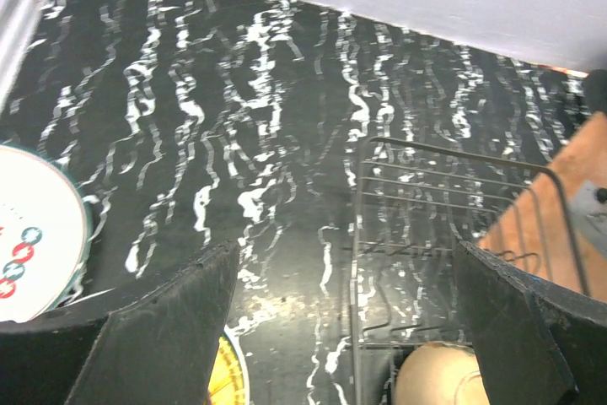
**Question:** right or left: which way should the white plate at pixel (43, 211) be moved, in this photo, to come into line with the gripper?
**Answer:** right

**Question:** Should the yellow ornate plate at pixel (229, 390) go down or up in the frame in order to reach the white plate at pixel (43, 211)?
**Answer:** up

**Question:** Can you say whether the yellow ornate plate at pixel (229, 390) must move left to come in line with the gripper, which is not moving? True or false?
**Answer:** false

